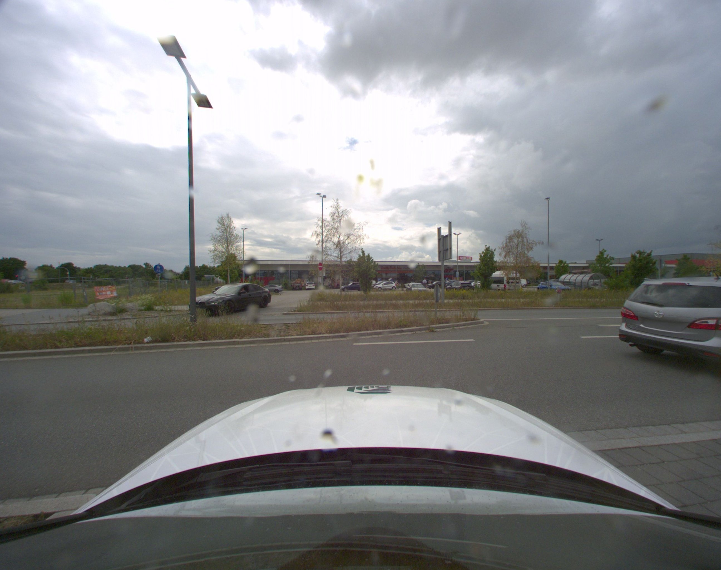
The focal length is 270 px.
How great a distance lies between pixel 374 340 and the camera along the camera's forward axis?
268 inches

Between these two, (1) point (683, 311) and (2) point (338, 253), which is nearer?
(1) point (683, 311)

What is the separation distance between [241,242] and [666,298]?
22920 millimetres

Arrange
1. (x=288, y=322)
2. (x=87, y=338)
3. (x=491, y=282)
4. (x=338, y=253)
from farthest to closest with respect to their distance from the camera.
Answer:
(x=491, y=282), (x=338, y=253), (x=288, y=322), (x=87, y=338)

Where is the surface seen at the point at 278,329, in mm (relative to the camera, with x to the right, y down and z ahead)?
(-2545, 1343, 7881)

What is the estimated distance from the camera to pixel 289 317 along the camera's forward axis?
11.7m

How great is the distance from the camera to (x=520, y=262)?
2203cm

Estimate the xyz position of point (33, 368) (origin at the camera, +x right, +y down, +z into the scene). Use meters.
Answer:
(-6.00, 1.52, 4.87)

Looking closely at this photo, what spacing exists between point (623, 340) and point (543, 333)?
2392 millimetres

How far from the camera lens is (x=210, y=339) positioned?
21.5ft

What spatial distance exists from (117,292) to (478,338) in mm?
25351

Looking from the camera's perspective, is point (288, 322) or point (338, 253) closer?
point (288, 322)

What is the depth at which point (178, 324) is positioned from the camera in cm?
733

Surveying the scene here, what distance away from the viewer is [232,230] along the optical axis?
68.4 ft

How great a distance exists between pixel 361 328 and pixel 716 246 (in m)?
34.6

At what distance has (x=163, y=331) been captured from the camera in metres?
6.48

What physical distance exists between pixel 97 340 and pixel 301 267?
59.7 meters

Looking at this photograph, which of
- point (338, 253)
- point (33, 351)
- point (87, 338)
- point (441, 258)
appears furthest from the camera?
point (338, 253)

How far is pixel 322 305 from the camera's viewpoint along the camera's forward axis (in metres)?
14.5

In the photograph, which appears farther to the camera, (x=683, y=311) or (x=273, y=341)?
(x=273, y=341)

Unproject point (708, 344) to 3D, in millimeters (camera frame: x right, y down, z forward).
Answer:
(5257, 922, 4133)

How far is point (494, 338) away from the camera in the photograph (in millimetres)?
6905

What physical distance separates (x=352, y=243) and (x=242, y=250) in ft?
28.8
